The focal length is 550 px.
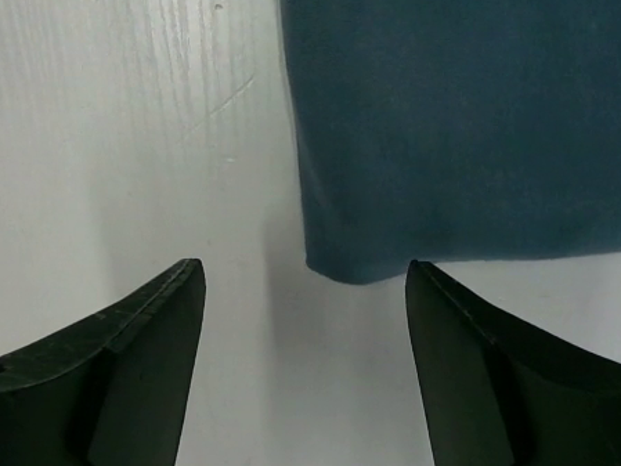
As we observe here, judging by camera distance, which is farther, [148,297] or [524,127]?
[524,127]

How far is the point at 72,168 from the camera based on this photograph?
19.7 centimetres

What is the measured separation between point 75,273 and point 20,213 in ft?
0.100

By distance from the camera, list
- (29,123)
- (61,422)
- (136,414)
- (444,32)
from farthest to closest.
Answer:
(29,123)
(444,32)
(136,414)
(61,422)

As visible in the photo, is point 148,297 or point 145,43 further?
point 145,43

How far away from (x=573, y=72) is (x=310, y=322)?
0.127 meters

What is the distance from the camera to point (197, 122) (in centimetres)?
19.1

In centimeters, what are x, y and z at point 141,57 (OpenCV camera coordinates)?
(-5.9, -6.1, 18.4)

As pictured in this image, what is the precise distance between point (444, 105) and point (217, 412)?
14.9cm

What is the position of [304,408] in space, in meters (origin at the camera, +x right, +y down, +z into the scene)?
(-0.002, 0.070, 0.224)

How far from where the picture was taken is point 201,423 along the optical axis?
0.228 meters

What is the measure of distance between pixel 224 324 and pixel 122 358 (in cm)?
12.7

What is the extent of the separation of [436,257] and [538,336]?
0.104 m

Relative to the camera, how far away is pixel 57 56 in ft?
0.608

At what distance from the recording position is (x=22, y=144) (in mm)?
195

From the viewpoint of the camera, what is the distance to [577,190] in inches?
7.14

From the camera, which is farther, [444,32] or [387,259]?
[387,259]

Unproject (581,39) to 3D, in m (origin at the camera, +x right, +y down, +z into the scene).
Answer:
(0.085, -0.061, 0.167)

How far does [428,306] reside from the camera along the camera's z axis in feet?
0.409

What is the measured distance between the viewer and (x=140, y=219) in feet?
0.664

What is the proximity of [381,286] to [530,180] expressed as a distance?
0.065 meters

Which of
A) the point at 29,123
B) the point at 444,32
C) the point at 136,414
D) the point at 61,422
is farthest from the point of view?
the point at 29,123

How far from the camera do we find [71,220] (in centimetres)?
20.4
